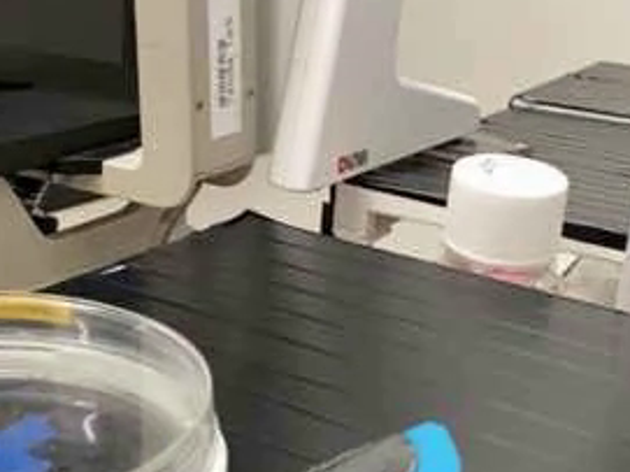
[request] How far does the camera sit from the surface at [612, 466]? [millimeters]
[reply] 227 mm, roughly.
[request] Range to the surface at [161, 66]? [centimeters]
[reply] Looks like 38.5 cm.
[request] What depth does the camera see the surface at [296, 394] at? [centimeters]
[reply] The surface at [296, 394] sits about 26.0 cm away.
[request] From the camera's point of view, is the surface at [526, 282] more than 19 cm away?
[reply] Yes.
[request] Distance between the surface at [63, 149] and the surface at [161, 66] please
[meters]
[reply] roughly 0.092 m
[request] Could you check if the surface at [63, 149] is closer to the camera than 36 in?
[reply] Yes.
